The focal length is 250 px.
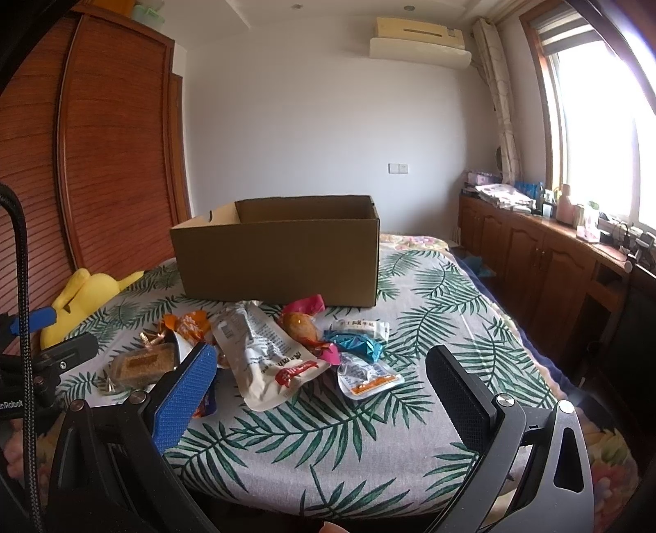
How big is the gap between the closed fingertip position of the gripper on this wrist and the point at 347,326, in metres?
0.15

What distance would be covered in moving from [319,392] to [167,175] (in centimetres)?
137.9

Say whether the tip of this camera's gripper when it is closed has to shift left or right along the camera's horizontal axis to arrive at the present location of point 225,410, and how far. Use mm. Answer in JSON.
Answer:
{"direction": "left", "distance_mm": 86}

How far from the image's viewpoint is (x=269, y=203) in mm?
524

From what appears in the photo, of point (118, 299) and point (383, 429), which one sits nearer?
point (383, 429)

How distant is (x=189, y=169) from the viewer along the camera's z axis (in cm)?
204.4

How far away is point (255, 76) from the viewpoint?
1.66 m

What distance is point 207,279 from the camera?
1.158ft

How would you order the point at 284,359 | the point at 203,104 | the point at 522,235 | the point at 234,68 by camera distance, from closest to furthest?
the point at 284,359 → the point at 522,235 → the point at 234,68 → the point at 203,104

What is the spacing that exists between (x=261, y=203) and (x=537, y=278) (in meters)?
1.40

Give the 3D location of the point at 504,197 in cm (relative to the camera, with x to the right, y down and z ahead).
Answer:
(123.0, -50.5, 131.2)

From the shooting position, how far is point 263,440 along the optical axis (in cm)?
16.0

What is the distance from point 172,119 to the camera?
1.06 metres

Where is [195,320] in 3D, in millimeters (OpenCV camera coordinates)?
(-171, 65, 309)

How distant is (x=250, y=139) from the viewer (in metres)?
1.91

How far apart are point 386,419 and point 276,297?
22.5cm

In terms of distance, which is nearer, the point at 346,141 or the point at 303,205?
the point at 303,205

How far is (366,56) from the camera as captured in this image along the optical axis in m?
1.53

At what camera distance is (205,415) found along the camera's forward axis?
7.06 inches

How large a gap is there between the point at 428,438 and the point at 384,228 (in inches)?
83.80

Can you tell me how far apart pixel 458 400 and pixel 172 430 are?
101 millimetres

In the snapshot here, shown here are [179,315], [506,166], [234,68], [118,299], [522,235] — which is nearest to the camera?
[179,315]

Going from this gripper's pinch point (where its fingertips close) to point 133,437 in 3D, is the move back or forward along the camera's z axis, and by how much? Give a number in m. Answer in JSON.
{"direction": "back", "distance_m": 0.086}

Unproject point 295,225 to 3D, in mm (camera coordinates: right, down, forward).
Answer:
(-31, -56, 298)

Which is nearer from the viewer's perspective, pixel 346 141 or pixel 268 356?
pixel 268 356

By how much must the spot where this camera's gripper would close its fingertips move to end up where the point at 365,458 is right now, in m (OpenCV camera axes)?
(0.030, 0.099, 0.015)

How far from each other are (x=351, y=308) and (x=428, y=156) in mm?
2029
